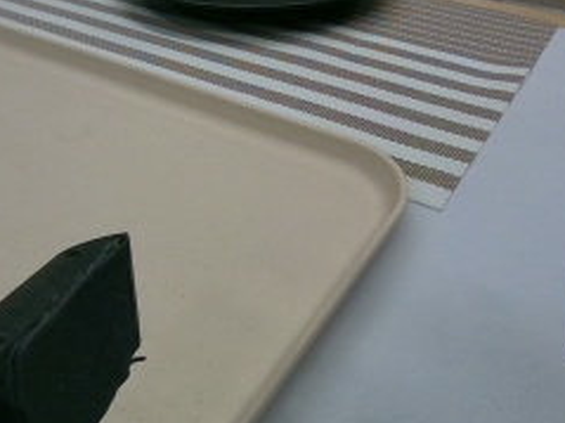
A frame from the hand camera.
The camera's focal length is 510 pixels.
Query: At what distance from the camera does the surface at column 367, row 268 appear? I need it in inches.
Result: Roughly 7.1 inches.
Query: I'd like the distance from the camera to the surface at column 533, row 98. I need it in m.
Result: Roughly 0.274 meters.
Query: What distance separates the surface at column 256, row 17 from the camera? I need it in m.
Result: Roughly 0.363 meters.
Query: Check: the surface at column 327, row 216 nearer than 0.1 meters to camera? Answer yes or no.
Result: No.
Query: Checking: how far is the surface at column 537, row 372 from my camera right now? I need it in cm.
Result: Roughly 14.7 centimeters.
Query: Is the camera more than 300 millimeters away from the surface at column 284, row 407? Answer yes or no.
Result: No.
